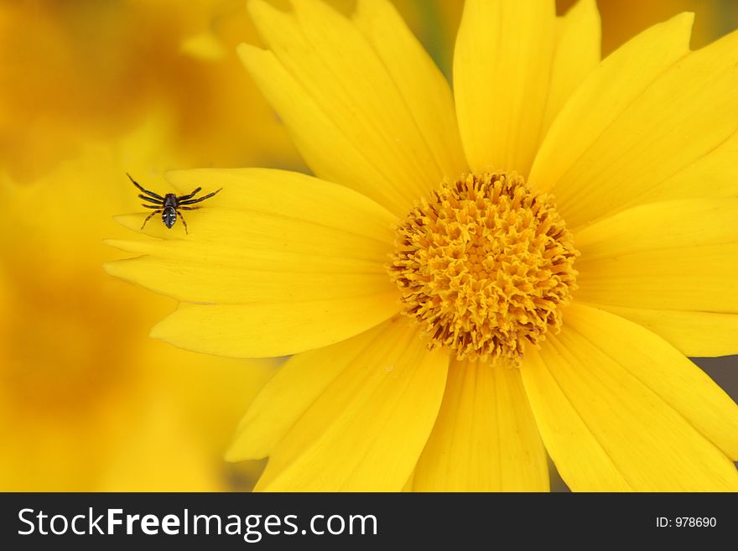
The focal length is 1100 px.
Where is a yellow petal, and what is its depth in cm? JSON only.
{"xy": [267, 265], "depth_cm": 8.1}
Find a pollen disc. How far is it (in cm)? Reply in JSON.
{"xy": [485, 266], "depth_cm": 7.9}
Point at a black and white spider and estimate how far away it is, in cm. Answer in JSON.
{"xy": [169, 204], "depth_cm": 8.1}
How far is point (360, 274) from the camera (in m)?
0.08
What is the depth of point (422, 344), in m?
0.08
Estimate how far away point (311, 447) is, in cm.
8.0
